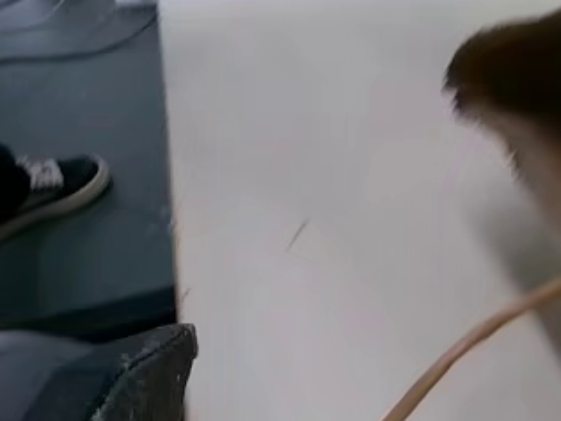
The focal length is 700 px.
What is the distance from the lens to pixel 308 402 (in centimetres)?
19.9

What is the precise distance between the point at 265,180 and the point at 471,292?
0.087 meters

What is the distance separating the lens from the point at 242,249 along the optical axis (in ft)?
0.787

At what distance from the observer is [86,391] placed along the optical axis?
7.6cm

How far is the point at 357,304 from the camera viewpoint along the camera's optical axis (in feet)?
0.714

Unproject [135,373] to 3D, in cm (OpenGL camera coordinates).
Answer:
(-1.7, -1.9, -8.2)

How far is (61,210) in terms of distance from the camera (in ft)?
4.251

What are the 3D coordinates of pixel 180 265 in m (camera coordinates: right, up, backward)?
(-0.033, -0.019, -0.241)

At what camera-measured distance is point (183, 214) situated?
255 mm

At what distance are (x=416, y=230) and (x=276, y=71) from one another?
10.2cm

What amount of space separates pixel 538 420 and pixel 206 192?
0.458 ft

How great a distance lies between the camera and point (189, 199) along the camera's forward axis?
0.259 m

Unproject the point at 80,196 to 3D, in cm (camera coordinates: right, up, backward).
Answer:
(-34.9, 2.1, -129.4)

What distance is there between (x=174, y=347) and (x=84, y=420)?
2.5 cm

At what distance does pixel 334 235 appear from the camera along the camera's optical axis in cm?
23.7

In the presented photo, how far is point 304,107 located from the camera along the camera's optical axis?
28.0 centimetres
